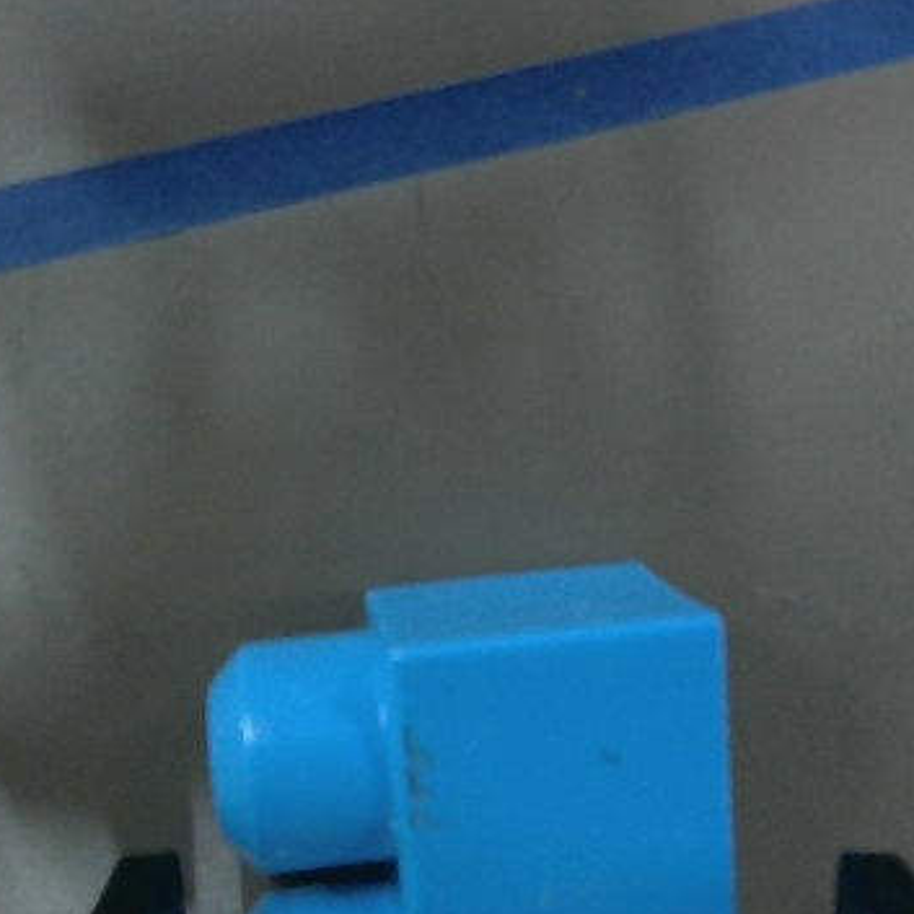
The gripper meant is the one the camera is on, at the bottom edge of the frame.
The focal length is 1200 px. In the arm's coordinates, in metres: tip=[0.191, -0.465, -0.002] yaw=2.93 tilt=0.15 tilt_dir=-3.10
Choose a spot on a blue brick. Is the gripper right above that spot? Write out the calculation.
Blue brick: pixel (501, 837)
Spot straight below the gripper: (519, 885)
Error right in the image ≈ -0.008 m
Error up in the image ≈ 0.019 m
Image right, in the arm's axes = (cos(yaw), sin(yaw)) = (cos(2.93), sin(2.93)) = (-0.978, 0.210)
Image up, in the arm's axes = (-sin(yaw), cos(yaw)) = (-0.210, -0.978)
Move = error right × image right + error up × image up = -0.008 × (-0.978, 0.210) + 0.019 × (-0.210, -0.978) = (0.004, -0.020) m
Target = tip + move = (0.191, -0.465) + (0.004, -0.020) = (0.195, -0.485) m
Distance to move = √(0.004² + (-0.020)²) = 0.02040 m
Lined up (within 0.02 m)? 0.02040 ≥ 0.02, so no
